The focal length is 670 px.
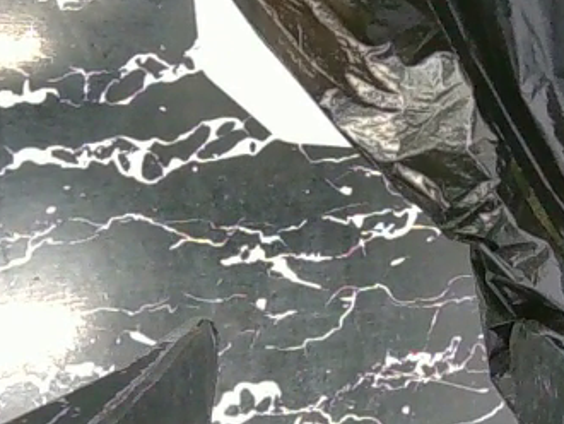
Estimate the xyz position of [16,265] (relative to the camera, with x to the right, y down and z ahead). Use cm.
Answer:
(-14.8, 3.1, 39.7)

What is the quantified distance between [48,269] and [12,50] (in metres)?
0.123

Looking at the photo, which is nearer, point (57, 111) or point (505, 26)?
point (505, 26)

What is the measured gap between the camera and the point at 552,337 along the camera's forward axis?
4.78 inches

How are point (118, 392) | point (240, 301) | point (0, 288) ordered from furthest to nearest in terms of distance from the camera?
point (240, 301)
point (0, 288)
point (118, 392)

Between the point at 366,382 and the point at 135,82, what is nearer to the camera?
the point at 135,82

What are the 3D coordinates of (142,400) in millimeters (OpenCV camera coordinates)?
(-20, 28, 101)

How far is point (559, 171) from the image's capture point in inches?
5.02

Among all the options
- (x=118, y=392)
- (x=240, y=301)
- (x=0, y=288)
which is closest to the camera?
(x=118, y=392)

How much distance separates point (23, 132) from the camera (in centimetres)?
39.8

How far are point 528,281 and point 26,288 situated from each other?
0.325 meters

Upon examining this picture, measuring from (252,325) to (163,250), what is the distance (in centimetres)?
7.2

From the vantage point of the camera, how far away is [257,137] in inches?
16.75

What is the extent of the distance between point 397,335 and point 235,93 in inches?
7.49

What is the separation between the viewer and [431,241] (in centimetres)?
45.1

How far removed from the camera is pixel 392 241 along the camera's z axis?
445mm

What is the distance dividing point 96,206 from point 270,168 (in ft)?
0.345

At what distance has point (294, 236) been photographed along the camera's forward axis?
0.431 metres

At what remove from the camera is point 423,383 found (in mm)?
450

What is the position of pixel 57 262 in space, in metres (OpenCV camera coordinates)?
(-0.127, 0.029, 0.401)

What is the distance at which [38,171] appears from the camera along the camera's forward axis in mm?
400

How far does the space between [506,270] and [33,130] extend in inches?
12.72

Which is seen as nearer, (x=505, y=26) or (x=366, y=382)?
(x=505, y=26)
